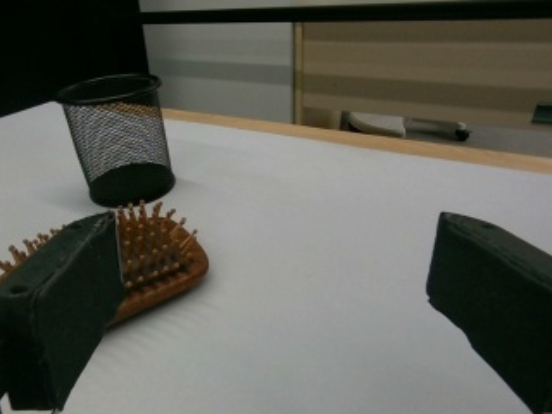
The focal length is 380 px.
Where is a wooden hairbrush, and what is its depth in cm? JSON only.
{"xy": [164, 259], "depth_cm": 23.4}
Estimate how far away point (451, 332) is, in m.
0.200
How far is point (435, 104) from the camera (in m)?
1.302
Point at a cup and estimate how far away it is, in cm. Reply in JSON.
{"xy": [111, 104], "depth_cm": 29.8}
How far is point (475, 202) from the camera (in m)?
0.306
